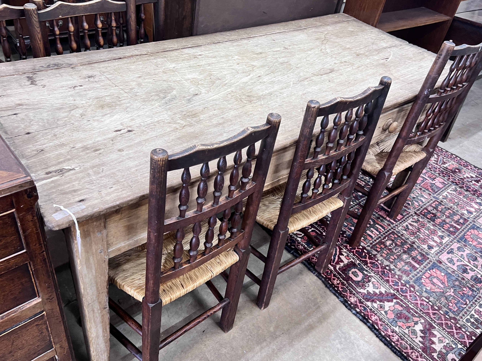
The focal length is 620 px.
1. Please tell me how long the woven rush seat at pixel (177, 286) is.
0.46 meters
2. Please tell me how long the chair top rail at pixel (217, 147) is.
0.31 meters
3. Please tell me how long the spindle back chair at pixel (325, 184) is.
1.01 meters
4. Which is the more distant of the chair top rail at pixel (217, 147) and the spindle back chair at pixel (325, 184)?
The spindle back chair
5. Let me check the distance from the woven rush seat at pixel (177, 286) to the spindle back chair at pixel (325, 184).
0.70 meters
